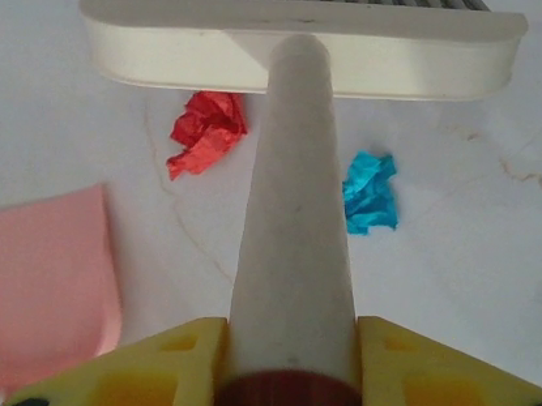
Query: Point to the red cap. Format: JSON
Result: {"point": null}
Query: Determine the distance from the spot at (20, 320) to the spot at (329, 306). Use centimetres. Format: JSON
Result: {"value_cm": 39.2}
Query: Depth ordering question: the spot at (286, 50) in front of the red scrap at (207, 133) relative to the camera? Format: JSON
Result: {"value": true}
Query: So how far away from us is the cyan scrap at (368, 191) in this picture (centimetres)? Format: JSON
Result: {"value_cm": 28.5}
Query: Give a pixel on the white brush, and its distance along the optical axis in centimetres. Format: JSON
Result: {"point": [304, 45], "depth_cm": 15.0}
